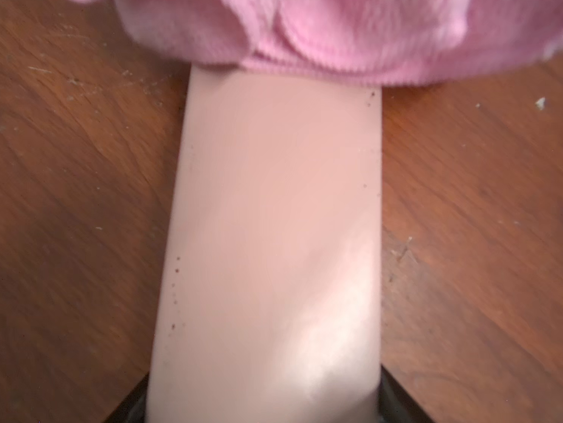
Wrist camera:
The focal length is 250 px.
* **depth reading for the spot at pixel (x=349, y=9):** 3 inches
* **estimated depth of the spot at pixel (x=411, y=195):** 5 inches
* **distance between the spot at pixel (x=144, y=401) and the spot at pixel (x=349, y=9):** 4 inches
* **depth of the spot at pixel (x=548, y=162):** 5 inches
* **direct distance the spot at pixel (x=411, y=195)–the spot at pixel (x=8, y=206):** 7 inches
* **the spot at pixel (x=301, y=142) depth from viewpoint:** 3 inches
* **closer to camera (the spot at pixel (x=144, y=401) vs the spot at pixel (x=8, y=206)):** The spot at pixel (x=144, y=401)
